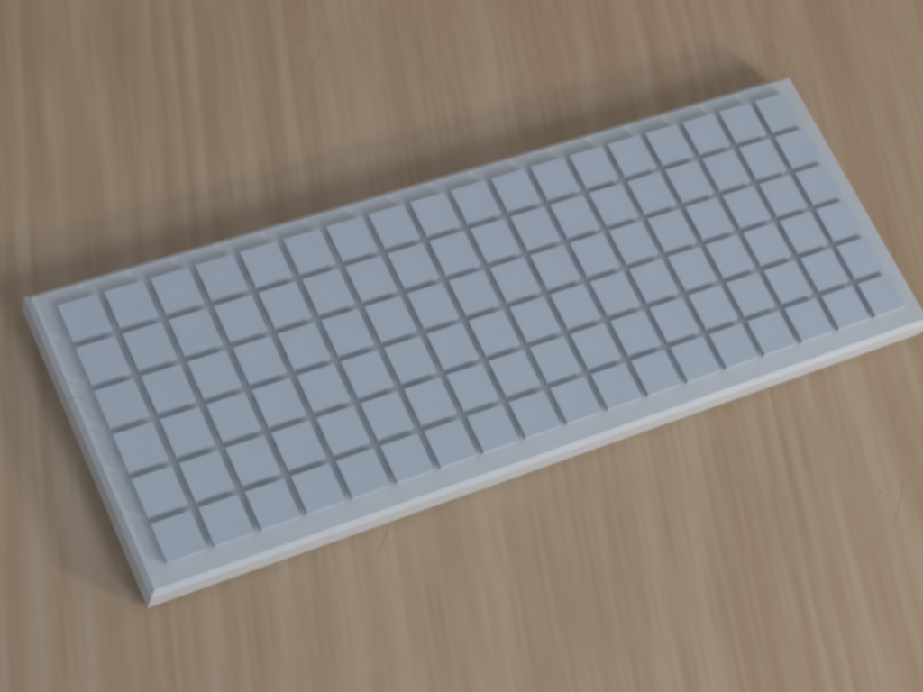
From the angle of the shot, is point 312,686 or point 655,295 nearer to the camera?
point 312,686

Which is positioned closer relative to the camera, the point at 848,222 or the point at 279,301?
the point at 279,301

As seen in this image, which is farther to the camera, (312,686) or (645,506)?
(645,506)

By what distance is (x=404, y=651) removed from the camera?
2.741 feet

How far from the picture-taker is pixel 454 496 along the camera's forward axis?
86.3cm

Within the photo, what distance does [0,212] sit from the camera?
0.876 m

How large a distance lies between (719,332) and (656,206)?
0.062m

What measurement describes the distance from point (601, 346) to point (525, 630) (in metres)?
0.122

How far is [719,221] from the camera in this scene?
0.938 m

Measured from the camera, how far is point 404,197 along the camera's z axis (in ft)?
2.981

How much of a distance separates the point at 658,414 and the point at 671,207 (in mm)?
98

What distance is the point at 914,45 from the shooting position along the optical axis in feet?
3.383

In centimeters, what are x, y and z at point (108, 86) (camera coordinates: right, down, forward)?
(-14.5, -10.7, 91.4)

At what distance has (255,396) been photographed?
0.849 meters

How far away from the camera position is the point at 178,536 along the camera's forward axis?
2.676ft

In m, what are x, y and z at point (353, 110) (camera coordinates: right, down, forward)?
(-0.046, -0.100, 0.938)

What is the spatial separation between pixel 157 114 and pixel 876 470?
33.3 cm
